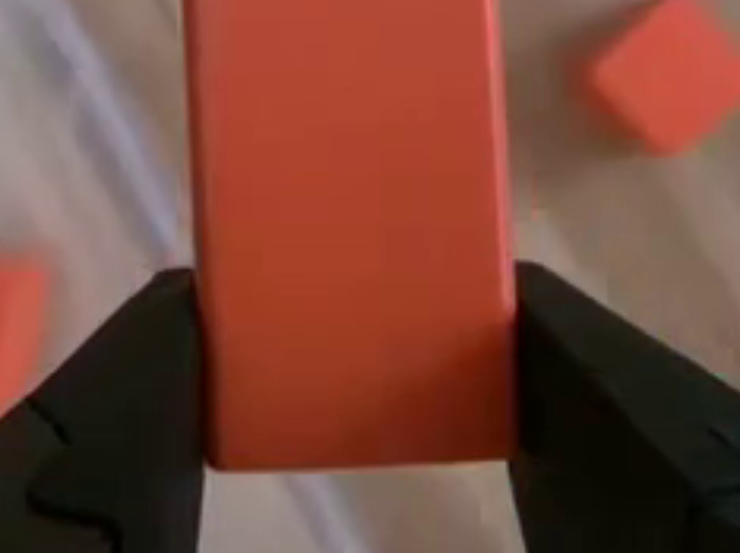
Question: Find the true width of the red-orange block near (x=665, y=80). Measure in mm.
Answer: approx. 34 millimeters

